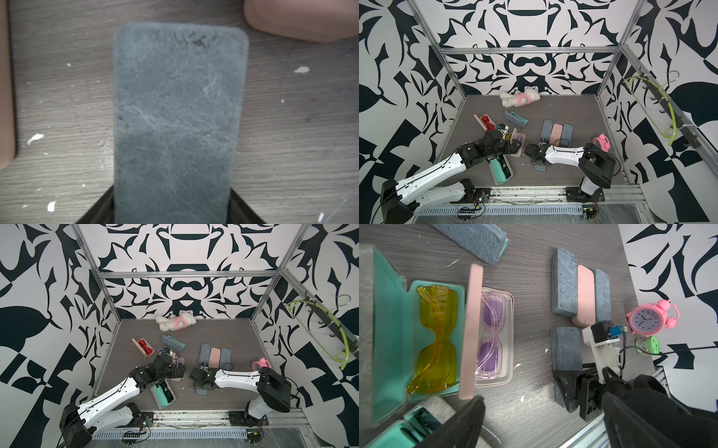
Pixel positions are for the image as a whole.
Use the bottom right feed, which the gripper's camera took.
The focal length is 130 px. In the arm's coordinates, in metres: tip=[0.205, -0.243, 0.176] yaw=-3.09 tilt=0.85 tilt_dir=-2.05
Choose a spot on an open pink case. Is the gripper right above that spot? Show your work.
Open pink case: pixel (508, 340)
Where the gripper would land: (498, 380)
Offset right in the image ~ 0.015 m
Offset up in the image ~ 0.069 m
Image right, in the arm's axes = (cos(yaw), sin(yaw)) = (cos(-3.09), sin(-3.09)) = (-0.999, -0.052)
Image up, in the arm's axes = (-sin(yaw), cos(yaw)) = (0.052, -0.999)
Move = offset right * image right + offset up * image up = 0.015 * (-0.999, -0.052) + 0.069 * (0.052, -0.999) = (-0.011, -0.070) m
Goal = tip + move = (0.205, -0.243) + (-0.011, -0.070) = (0.194, -0.313) m
Length of the move = sqrt((-0.011)**2 + (-0.070)**2) = 0.071 m
Lined up (within 0.02 m)? 0.071 >= 0.02, so no
